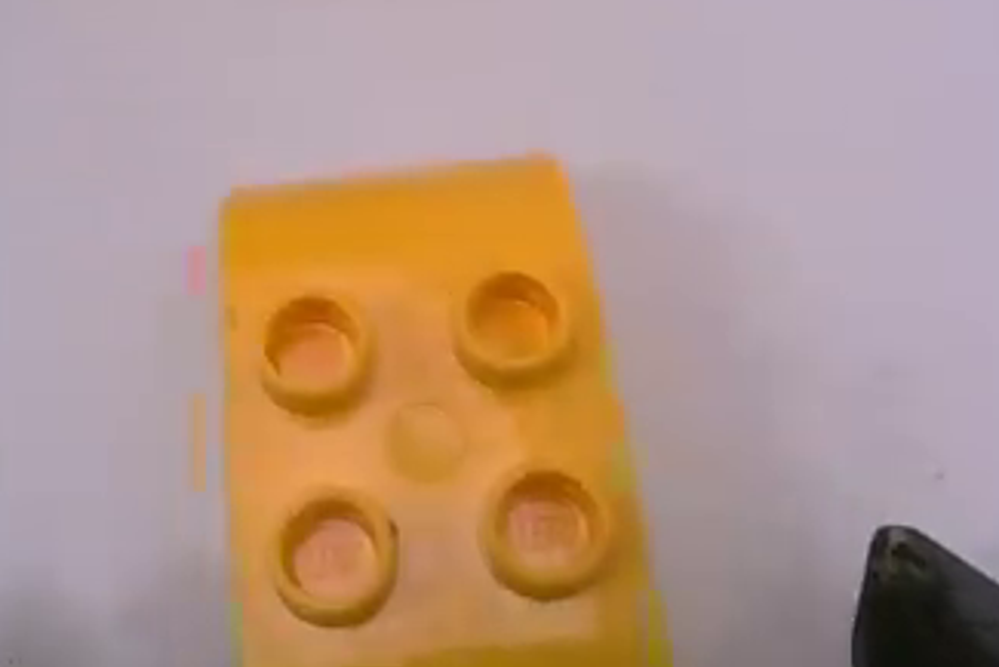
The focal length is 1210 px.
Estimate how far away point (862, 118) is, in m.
0.130
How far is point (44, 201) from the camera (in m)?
0.127
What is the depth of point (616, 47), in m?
0.135
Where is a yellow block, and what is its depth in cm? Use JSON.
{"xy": [453, 647], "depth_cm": 8.3}
